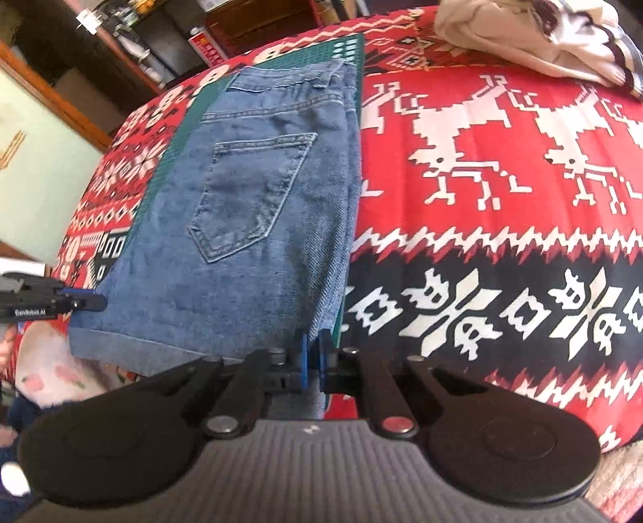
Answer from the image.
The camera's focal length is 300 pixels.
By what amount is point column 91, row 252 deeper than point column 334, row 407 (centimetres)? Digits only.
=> 23.1
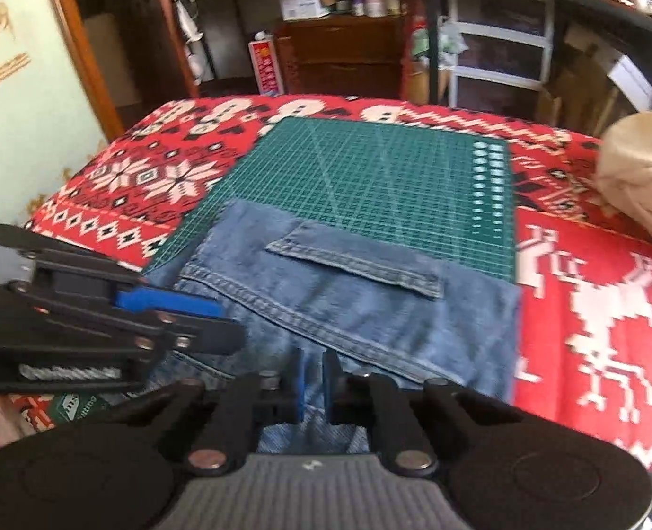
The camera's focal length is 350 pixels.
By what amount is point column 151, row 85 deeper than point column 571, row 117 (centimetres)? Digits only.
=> 106.1
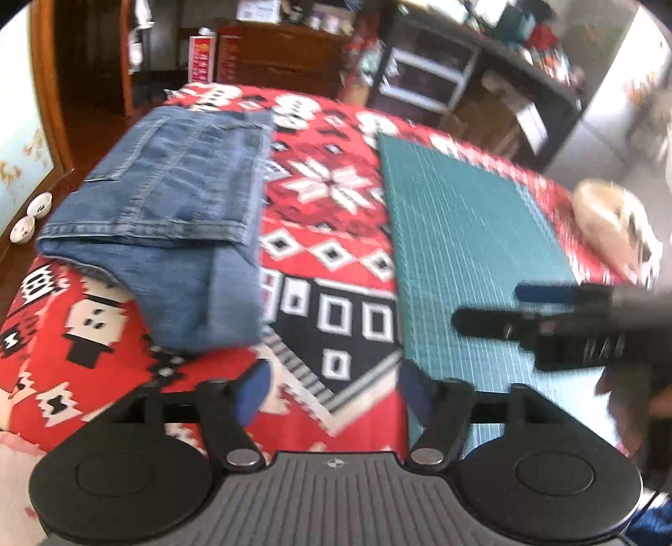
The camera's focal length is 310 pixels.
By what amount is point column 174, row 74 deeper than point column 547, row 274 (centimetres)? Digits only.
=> 104.3
